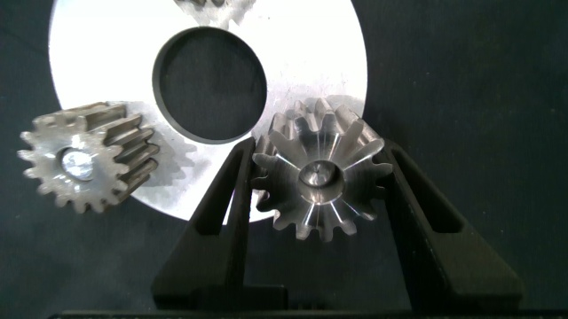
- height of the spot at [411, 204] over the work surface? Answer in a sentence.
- It's 6.0 cm up.
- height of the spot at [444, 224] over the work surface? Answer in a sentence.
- Its height is 6.4 cm.
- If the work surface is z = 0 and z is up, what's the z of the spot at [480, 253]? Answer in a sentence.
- It's 7.7 cm up.
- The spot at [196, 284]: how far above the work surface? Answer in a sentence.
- Its height is 8.4 cm.
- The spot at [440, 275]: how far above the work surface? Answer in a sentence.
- Its height is 8.2 cm.
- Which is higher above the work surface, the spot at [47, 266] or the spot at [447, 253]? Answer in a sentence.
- It's the spot at [447, 253].
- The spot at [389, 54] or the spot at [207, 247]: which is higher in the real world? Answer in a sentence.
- The spot at [207, 247] is higher.
